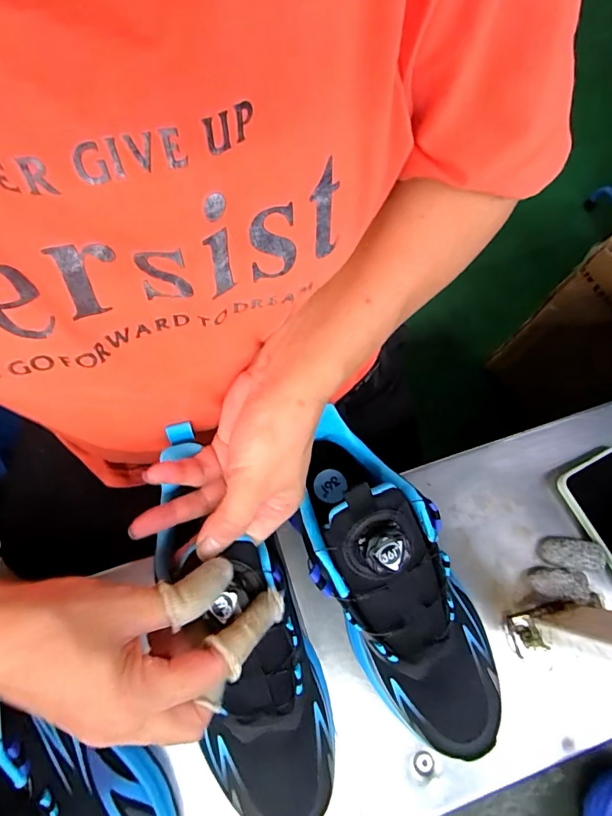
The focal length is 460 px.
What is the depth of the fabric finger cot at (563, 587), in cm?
37.6
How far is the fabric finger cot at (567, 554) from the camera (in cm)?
38.4
